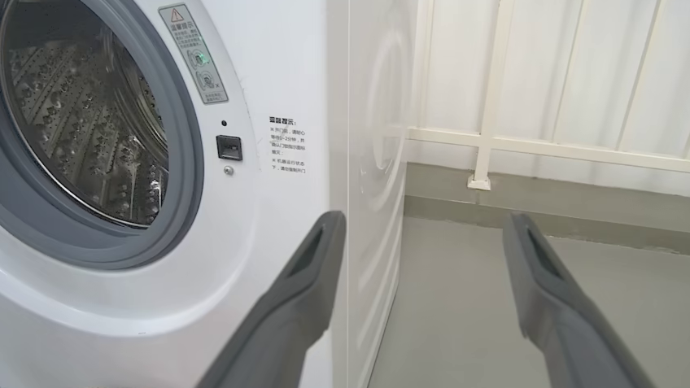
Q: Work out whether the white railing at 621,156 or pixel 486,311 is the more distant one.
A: the white railing at 621,156
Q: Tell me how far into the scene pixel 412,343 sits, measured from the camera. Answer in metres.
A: 0.762 m
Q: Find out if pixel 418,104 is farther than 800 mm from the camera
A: yes
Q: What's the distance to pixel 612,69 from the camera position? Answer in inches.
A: 44.1 in
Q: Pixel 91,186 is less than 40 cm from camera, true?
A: no
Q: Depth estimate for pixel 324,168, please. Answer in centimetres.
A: 33.9 cm
